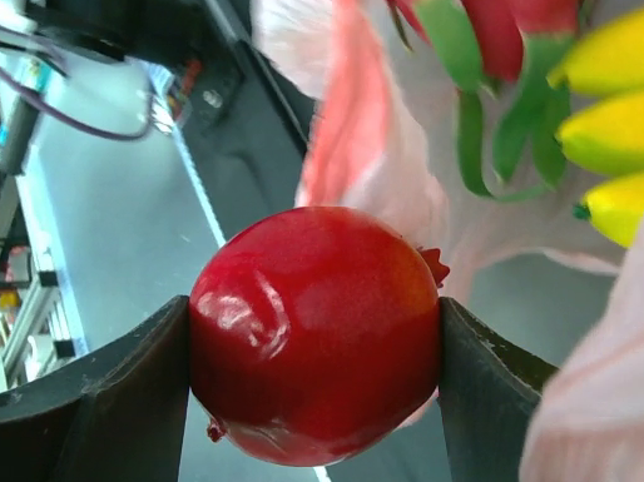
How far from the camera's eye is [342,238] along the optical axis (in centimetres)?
12.0

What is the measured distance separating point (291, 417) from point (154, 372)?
0.03 m

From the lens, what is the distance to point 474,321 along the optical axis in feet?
0.40

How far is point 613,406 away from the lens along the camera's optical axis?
0.230 ft

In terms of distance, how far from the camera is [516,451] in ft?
0.27

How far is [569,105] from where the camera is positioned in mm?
234

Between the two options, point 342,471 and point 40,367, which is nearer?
point 342,471

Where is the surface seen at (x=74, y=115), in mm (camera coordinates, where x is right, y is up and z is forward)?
(-362, 184, 721)

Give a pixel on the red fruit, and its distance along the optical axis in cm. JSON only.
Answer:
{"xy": [307, 299], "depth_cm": 11.1}

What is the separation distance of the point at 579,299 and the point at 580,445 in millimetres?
200

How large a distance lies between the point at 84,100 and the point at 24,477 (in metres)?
0.74

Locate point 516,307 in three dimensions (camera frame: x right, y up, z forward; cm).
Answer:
(10.5, -3.6, 26.3)

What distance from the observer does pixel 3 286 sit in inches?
127.98

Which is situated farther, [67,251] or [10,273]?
[10,273]

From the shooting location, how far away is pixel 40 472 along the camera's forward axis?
62 millimetres

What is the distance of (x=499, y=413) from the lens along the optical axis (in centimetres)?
9.1

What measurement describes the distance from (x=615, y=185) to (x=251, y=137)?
0.32 meters
